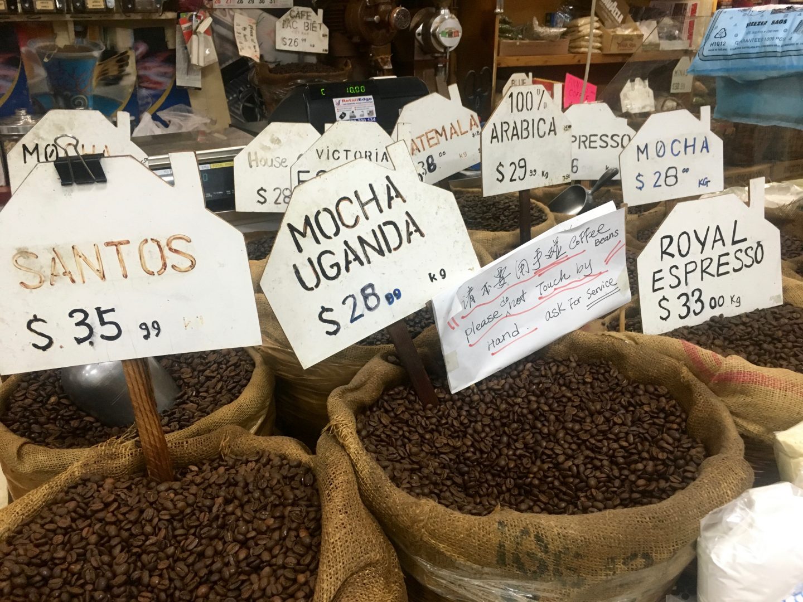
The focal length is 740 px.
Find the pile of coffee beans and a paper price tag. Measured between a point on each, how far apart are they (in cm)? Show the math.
Pile of coffee beans: pixel (535, 440), depth: about 78.3 cm
Paper price tag: pixel (363, 253), depth: about 72.5 cm
Gap across the image: about 26.4 cm
Depth gap = 78.3 - 72.5 = 5.8 cm
Straight-line distance = sqrt(gap across the image^2 + depth gap^2) = sqrt(26.4^2 + 5.8^2) = 27.0 cm
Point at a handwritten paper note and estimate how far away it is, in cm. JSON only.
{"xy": [534, 296], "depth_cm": 84.1}
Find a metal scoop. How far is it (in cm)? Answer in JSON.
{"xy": [114, 390], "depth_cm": 86.5}
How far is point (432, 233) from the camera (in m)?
0.752
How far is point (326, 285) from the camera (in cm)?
71.4
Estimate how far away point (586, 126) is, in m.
1.248
